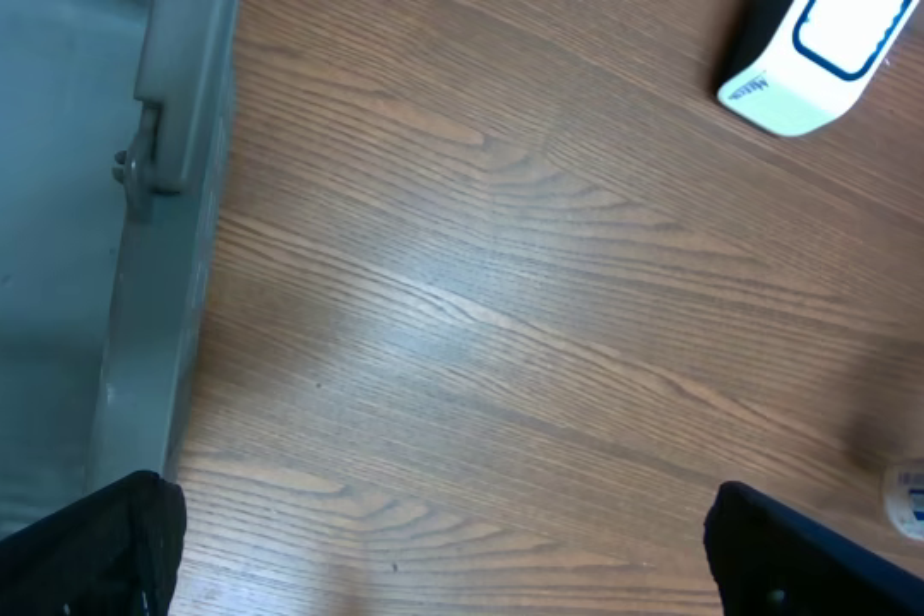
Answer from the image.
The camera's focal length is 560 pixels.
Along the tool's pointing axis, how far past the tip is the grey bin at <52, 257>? 26.6 centimeters
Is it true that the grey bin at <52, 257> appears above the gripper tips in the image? Yes
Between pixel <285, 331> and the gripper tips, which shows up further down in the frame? The gripper tips
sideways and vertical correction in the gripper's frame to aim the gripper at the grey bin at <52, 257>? Left: 25.3 centimeters and down: 5.5 centimeters
